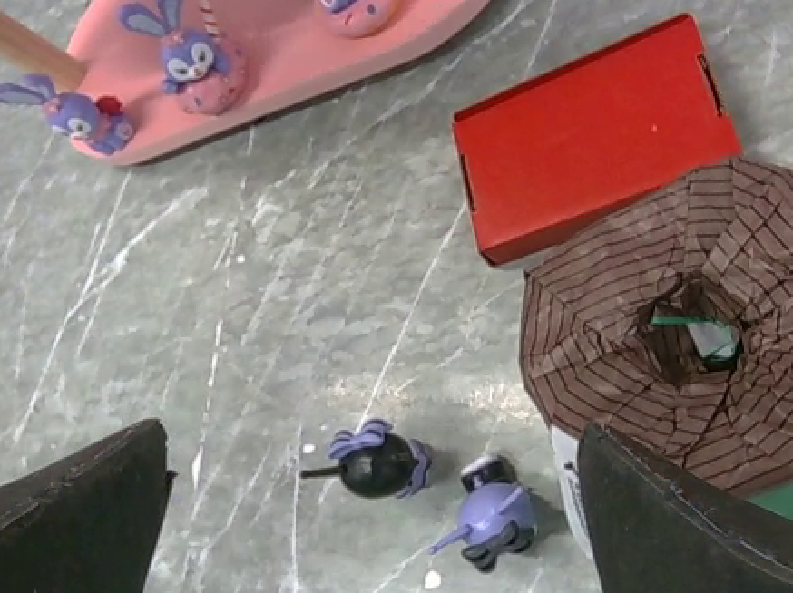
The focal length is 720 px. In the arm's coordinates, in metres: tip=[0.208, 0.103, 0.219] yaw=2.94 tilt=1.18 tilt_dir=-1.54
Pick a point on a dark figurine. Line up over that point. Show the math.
Dark figurine: pixel (498, 519)
Where the gripper would land: (619, 489)
Error right in the image: about -0.045 m
Error up in the image: about -0.013 m
Image right, in the arm's axes = (cos(yaw), sin(yaw)) = (cos(2.94), sin(2.94)) = (-0.980, 0.200)
Image up, in the arm's axes = (-sin(yaw), cos(yaw)) = (-0.200, -0.980)
Move = error right * image right + error up * image up = -0.045 * (-0.980, 0.200) + (-0.013) * (-0.200, -0.980) = (0.047, 0.004) m
New position = tip + move = (0.208, 0.103) + (0.047, 0.004) = (0.255, 0.107) m
Length of the move = sqrt(0.047^2 + 0.004^2) = 0.047 m
Already lined up (within 0.02 m)? 0.047 >= 0.02, so no
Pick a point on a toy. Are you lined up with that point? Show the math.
Toy: pixel (380, 465)
Where the gripper would land: (619, 489)
Error right in the image: about -0.097 m
Error up in the image: about 0.012 m
Image right, in the arm's axes = (cos(yaw), sin(yaw)) = (cos(2.94), sin(2.94)) = (-0.980, 0.200)
Image up, in the arm's axes = (-sin(yaw), cos(yaw)) = (-0.200, -0.980)
Move = error right * image right + error up * image up = -0.097 * (-0.980, 0.200) + 0.012 * (-0.200, -0.980) = (0.093, -0.031) m
New position = tip + move = (0.208, 0.103) + (0.093, -0.031) = (0.301, 0.072) m
Length of the move = sqrt(0.093^2 + (-0.031)^2) = 0.098 m
Lined up (within 0.02 m)? 0.098 >= 0.02, so no
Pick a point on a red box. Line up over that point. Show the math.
Red box: pixel (570, 145)
Where the gripper would land: (619, 489)
Error right in the image: about -0.005 m
Error up in the image: about 0.166 m
Image right, in the arm's axes = (cos(yaw), sin(yaw)) = (cos(2.94), sin(2.94)) = (-0.980, 0.200)
Image up, in the arm's axes = (-sin(yaw), cos(yaw)) = (-0.200, -0.980)
Move = error right * image right + error up * image up = -0.005 * (-0.980, 0.200) + 0.166 * (-0.200, -0.980) = (-0.028, -0.164) m
New position = tip + move = (0.208, 0.103) + (-0.028, -0.164) = (0.180, -0.061) m
Length of the move = sqrt((-0.028)^2 + (-0.164)^2) = 0.166 m
Already lined up (within 0.02 m)? 0.166 >= 0.02, so no
